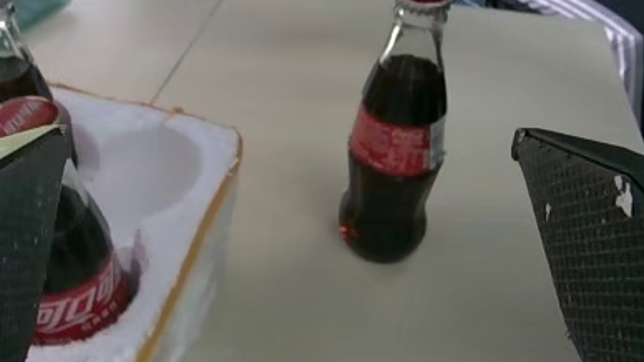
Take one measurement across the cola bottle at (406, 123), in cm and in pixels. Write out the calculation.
Real size ≈ 4.7 cm
Edge pixels: (357, 117), (443, 128)
Size in the image = sqrt((443 - 357)^2 + (128 - 117)^2) = 87 px
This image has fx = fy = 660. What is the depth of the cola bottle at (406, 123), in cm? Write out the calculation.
Distance = focal length * real size / size in the image = 660 * 4.7 / 87 = 35.7 cm
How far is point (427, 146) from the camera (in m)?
0.360
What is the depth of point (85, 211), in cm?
25.8
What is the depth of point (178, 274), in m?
0.281
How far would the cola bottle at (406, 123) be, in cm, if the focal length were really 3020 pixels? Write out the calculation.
Distance = focal length * real size / size in the image = 3020 * 4.7 / 87 = 163.1 cm
